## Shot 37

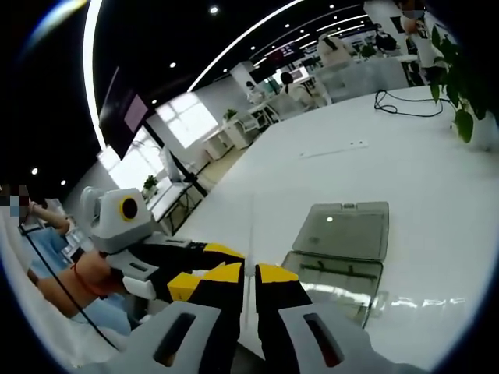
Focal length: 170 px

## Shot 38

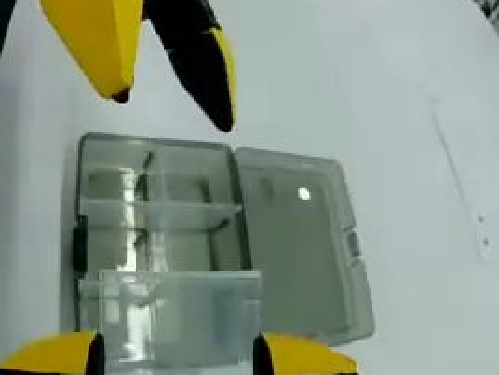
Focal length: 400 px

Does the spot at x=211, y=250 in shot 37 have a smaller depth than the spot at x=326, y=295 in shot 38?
yes
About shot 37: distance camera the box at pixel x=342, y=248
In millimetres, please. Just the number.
224
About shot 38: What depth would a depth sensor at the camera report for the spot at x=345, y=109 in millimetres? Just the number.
459
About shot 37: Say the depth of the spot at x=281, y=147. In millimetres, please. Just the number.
772
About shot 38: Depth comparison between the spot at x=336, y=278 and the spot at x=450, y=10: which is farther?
spot at x=450, y=10
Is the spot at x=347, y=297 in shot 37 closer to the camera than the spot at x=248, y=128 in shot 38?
yes
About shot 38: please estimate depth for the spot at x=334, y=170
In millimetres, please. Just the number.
364
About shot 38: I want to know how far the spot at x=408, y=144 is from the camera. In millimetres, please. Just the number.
489
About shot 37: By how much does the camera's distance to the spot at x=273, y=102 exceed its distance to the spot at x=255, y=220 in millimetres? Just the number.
1547
